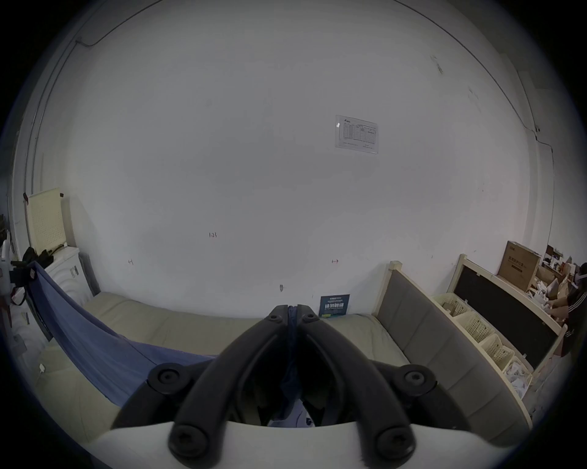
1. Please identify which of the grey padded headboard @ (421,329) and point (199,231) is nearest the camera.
Between the grey padded headboard @ (421,329) and point (199,231), the one more in the foreground is the grey padded headboard @ (421,329).
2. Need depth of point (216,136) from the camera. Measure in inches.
The z-distance from the camera to point (216,136) is 25.9 inches.
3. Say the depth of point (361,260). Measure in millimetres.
Point (361,260) sits 893 millimetres from the camera.
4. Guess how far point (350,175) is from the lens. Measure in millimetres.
Seen from the camera, point (350,175) lies at a depth of 760 millimetres.
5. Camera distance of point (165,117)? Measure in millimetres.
From the lens, point (165,117) is about 588 millimetres away.
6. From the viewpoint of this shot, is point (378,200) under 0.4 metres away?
No
